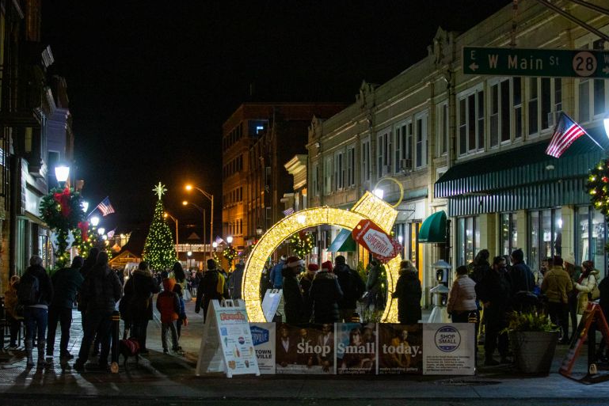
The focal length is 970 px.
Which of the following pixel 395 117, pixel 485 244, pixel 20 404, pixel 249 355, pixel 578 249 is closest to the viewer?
pixel 20 404

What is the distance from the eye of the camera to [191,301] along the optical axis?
149 ft

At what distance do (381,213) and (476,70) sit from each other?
6.29 metres

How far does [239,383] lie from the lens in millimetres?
14314

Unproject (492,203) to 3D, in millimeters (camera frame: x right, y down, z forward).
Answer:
(5420, 23, 27992)

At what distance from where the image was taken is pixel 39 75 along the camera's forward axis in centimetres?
3273

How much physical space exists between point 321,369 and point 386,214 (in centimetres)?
734

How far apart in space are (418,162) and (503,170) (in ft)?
33.4

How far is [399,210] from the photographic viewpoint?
37025mm

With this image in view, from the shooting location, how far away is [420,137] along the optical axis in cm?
3585

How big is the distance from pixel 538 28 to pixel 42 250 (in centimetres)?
2279

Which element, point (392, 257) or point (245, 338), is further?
point (392, 257)

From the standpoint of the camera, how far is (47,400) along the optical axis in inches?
499

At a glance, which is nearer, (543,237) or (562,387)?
(562,387)

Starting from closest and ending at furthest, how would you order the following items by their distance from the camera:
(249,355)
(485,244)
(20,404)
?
(20,404) < (249,355) < (485,244)

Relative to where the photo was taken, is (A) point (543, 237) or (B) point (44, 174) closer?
(A) point (543, 237)

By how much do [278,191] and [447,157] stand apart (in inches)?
1651

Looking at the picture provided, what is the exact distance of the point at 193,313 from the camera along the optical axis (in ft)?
108

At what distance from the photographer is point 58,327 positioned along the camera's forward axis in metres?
25.8

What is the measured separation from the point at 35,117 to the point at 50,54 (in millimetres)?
17612

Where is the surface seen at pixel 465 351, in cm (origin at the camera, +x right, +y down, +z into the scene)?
(248, 230, 1493)

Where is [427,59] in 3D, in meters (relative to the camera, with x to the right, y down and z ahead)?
(4.37, -5.11, 34.55)

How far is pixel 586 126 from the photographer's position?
75.7 ft
